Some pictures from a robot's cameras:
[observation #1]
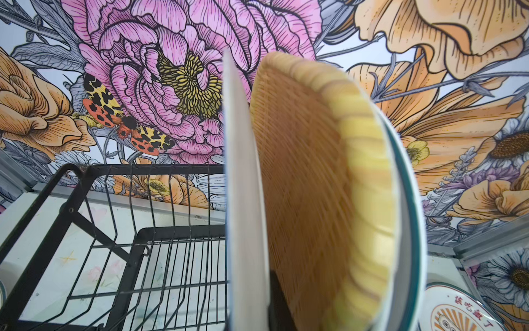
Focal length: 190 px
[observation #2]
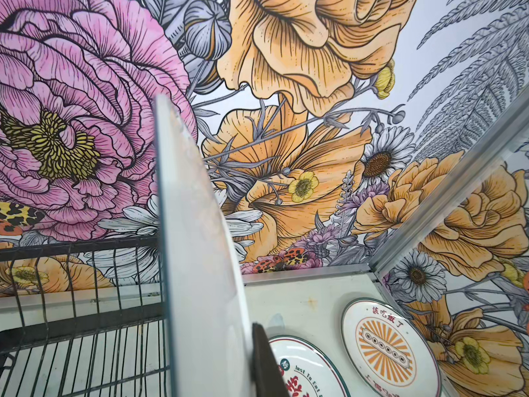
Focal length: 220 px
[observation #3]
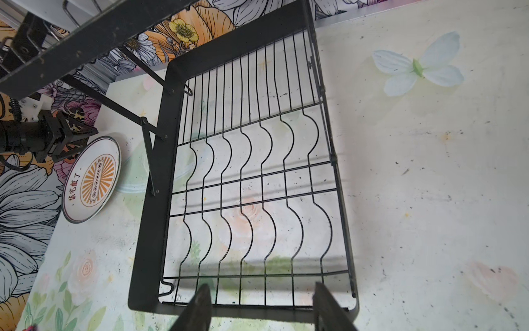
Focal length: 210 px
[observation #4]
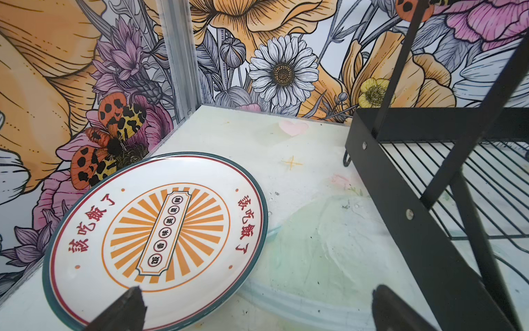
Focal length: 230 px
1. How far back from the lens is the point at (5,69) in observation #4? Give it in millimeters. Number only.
208
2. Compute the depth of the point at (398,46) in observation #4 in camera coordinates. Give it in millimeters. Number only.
366
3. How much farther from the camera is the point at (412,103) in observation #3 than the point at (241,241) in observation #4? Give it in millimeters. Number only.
65
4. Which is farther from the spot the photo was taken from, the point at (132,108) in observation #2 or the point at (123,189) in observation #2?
point at (123,189) in observation #2
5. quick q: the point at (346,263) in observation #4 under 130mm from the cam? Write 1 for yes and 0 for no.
0
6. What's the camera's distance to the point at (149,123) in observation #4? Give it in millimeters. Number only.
406
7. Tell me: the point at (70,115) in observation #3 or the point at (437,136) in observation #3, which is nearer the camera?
point at (437,136) in observation #3
